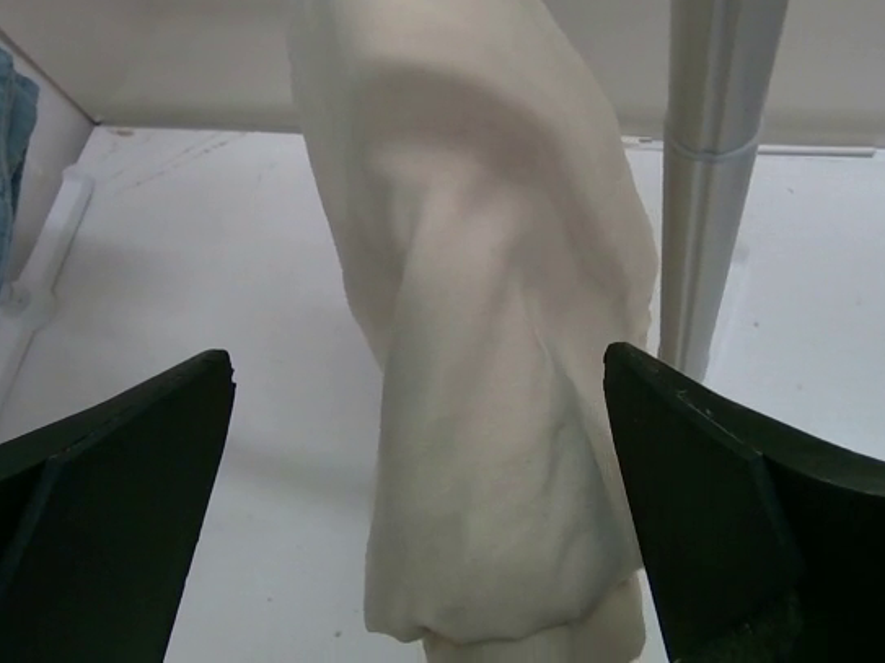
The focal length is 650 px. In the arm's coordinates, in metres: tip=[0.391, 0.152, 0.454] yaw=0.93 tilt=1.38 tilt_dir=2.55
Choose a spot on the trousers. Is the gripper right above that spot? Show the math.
Trousers: at (486, 339)
Going straight down, the gripper lands at: (417, 360)
Offset right in the image ≈ 0.016 m
Offset up in the image ≈ 0.004 m
Image right, in the arm's axes = (cos(yaw), sin(yaw)) = (cos(0.93), sin(0.93)) = (0.598, 0.802)
Image up, in the arm's axes = (-sin(yaw), cos(yaw)) = (-0.802, 0.598)
Move = offset right × image right + offset up × image up = 0.016 × (0.598, 0.802) + 0.004 × (-0.802, 0.598) = (0.006, 0.015) m
Target = tip + move = (0.391, 0.152) + (0.006, 0.015) = (0.397, 0.167) m
Length of the move = √(0.006² + 0.015²) = 0.016 m
Lined up (within 0.02 m)? 0.016 < 0.02, so yes
